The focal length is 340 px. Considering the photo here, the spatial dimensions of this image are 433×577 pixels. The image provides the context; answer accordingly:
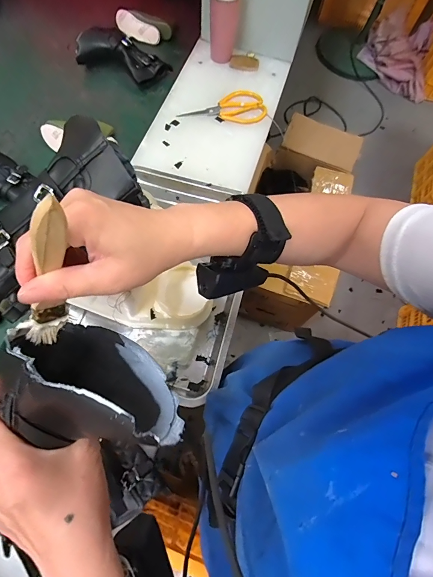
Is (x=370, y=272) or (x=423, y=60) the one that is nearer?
(x=370, y=272)

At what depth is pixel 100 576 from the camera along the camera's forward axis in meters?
0.21

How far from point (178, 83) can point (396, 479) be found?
0.83 metres

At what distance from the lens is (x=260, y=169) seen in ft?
4.47

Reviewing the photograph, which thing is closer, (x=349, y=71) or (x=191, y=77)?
(x=191, y=77)

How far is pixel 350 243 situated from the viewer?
30.2 cm

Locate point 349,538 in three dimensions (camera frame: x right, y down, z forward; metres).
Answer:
(0.058, 0.110, 0.153)

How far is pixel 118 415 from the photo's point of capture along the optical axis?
0.20 meters

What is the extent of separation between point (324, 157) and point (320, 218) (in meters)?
1.18

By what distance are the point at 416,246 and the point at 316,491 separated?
0.607 ft

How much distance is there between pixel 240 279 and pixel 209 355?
0.25 metres

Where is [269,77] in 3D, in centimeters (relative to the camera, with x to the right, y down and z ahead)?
(12.8, -50.7, 78.5)

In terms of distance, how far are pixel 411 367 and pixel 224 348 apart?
1.122ft

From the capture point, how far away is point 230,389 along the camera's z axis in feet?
1.38

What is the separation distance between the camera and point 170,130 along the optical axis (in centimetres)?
70.7

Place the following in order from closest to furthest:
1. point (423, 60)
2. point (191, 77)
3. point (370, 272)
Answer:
point (370, 272) < point (191, 77) < point (423, 60)

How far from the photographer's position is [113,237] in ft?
0.67

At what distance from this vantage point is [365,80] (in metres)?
2.13

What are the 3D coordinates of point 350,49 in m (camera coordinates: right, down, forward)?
(0.860, -1.539, 2.094)

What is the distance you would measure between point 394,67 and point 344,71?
0.33 m

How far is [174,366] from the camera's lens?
1.725 ft

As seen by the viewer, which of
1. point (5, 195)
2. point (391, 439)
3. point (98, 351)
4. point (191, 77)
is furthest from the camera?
point (191, 77)

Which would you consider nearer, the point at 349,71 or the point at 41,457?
the point at 41,457
